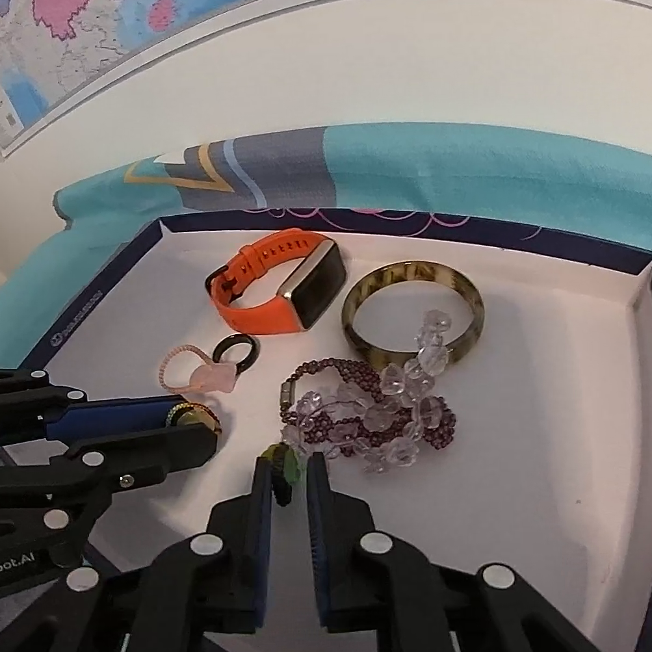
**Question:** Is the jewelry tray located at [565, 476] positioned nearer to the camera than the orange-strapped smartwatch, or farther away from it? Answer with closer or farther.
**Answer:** Closer

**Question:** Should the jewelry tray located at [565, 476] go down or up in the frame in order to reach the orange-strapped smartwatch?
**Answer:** Up

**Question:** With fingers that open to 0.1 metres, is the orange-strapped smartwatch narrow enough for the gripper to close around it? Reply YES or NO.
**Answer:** YES

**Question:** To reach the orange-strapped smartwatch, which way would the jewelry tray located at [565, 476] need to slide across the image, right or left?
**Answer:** Left

